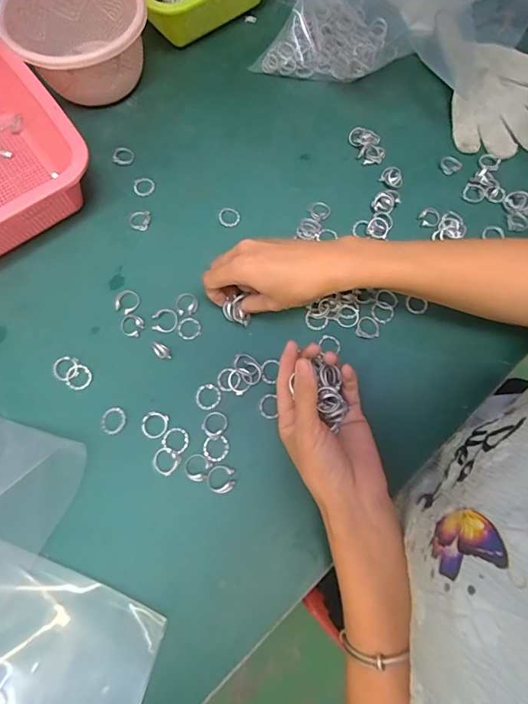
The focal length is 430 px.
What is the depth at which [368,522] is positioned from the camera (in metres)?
0.312

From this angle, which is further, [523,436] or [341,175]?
[341,175]

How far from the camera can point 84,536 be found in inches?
14.41

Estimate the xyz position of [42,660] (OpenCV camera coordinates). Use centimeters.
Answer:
(-16.2, 22.2, 34.7)

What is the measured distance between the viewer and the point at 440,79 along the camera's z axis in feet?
1.518

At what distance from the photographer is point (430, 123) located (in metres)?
0.464

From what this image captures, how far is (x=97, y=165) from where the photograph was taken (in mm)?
455

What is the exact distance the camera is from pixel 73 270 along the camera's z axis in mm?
426

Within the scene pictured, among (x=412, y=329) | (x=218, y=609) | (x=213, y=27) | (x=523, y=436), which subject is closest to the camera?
(x=523, y=436)

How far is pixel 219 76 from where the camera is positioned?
0.483 metres

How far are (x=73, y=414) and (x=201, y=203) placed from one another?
0.799 feet

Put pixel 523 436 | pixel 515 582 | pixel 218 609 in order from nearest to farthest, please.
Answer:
pixel 515 582 → pixel 523 436 → pixel 218 609

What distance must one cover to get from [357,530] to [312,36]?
531 mm

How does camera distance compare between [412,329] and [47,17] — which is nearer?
[412,329]

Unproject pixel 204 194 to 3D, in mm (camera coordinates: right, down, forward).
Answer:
(-65, -175, 448)

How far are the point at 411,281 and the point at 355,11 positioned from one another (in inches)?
16.76

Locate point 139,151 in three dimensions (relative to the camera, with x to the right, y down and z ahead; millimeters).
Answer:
(-142, -230, 460)

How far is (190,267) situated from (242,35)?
34.3 cm

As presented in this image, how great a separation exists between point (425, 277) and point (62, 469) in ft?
1.035

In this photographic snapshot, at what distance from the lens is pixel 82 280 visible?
42.4 centimetres

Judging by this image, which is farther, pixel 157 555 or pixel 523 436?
pixel 157 555

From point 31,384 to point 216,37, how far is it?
480 mm

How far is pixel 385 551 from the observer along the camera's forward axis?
309 mm
